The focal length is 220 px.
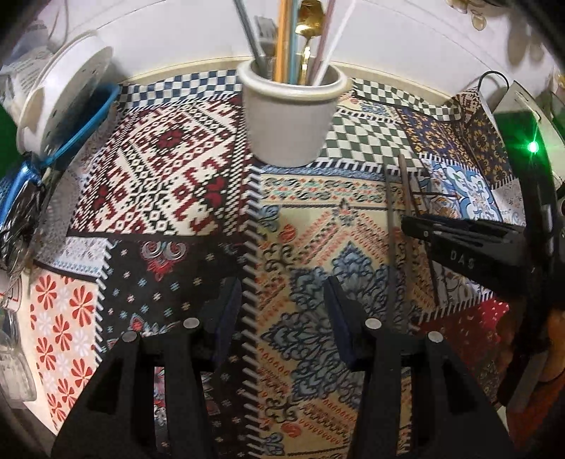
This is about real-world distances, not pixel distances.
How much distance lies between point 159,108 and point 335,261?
312 mm

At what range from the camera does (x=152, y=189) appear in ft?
0.608

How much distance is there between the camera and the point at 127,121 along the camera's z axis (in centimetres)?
23.6

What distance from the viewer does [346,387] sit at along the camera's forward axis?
12.6 cm

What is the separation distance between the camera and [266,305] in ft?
0.497

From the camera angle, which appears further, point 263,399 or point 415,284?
point 415,284

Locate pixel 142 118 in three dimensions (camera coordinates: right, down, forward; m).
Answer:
(-0.206, -0.160, 0.239)

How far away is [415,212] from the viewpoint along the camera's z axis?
0.655ft

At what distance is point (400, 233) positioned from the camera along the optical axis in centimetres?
18.7

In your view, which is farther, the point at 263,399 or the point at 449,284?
the point at 449,284

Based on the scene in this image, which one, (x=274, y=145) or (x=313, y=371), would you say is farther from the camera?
(x=274, y=145)

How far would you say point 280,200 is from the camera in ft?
0.628

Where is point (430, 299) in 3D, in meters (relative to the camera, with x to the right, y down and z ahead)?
(0.138, 0.067, 0.160)

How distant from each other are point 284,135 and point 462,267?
0.522 ft

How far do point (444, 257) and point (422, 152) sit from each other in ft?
0.713

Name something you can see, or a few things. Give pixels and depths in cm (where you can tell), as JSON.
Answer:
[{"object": "blue basket", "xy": [81, 124]}, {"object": "cream cup", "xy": [291, 117], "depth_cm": 14.9}, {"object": "gold spoon", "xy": [309, 24]}, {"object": "cable", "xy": [504, 77]}, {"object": "white perforated lid", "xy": [60, 101]}]

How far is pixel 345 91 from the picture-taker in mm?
141

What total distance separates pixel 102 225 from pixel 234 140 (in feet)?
0.559
